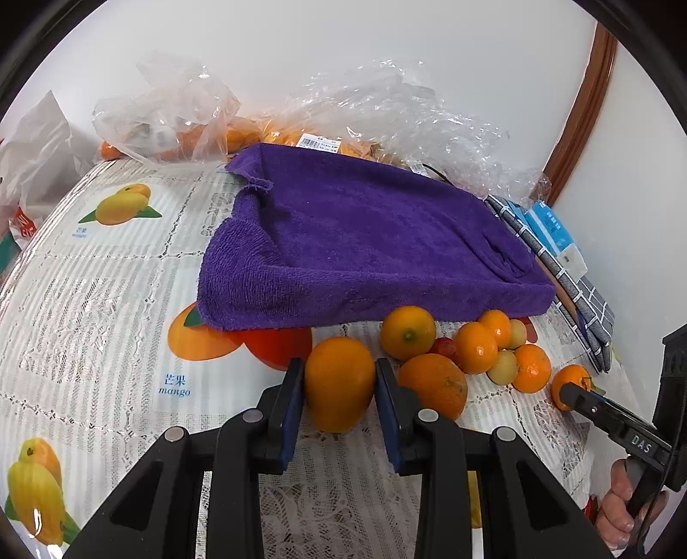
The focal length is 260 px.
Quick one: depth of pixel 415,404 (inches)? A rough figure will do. about 3 inches
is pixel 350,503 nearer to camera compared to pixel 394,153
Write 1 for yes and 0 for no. 1
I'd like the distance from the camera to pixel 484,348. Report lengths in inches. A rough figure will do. about 6 inches
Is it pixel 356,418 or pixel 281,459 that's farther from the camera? pixel 356,418
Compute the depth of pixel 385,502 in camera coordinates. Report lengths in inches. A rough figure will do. about 4 inches
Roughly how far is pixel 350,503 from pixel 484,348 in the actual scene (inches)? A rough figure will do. about 5 inches
